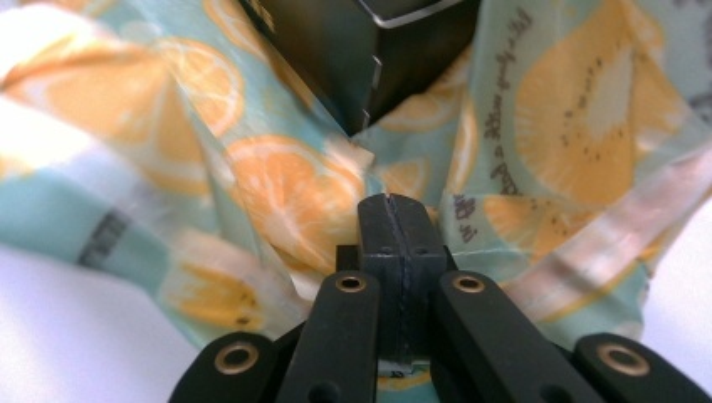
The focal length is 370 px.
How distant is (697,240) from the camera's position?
121mm

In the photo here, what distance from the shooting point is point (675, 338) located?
117 mm

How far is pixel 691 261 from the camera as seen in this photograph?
12.8 cm

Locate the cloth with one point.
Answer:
(286, 193)

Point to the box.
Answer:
[351,51]

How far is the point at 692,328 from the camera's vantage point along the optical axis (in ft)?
0.389
